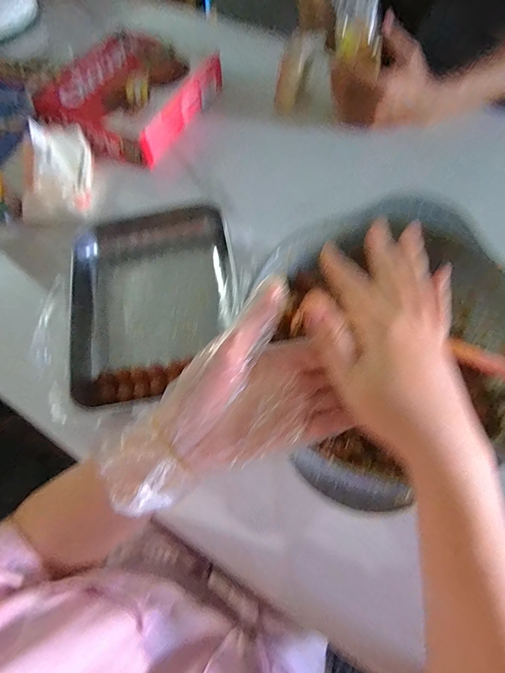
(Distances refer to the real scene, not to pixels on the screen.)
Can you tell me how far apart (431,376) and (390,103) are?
0.505m

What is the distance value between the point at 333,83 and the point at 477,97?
0.233 metres

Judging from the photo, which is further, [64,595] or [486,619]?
[64,595]

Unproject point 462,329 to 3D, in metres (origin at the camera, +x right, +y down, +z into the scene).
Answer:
(0.241, -0.008, 0.401)

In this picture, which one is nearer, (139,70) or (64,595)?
(64,595)

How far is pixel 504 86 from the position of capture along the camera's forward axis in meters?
0.563

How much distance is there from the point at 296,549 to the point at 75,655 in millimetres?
201

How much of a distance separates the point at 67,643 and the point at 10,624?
41 millimetres

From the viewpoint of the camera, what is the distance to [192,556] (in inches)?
18.05

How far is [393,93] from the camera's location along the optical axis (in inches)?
20.68

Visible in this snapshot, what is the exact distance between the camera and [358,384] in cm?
21.6

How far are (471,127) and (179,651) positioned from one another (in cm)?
78.7

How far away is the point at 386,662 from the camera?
0.293 m

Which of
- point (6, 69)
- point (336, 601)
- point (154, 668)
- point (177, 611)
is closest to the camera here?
point (154, 668)

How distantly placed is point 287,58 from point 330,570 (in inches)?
27.59

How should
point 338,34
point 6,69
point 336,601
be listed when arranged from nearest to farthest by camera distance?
point 336,601 → point 338,34 → point 6,69

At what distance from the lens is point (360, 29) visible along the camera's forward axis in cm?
50.4

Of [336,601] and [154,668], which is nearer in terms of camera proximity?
[154,668]

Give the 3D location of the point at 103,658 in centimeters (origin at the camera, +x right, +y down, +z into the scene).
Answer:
(-9.1, 19.7, 21.4)

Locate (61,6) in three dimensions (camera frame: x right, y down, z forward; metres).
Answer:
(-0.429, -0.743, 0.787)

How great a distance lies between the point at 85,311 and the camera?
420 mm

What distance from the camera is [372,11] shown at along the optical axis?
48.7cm

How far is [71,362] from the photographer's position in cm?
38.5
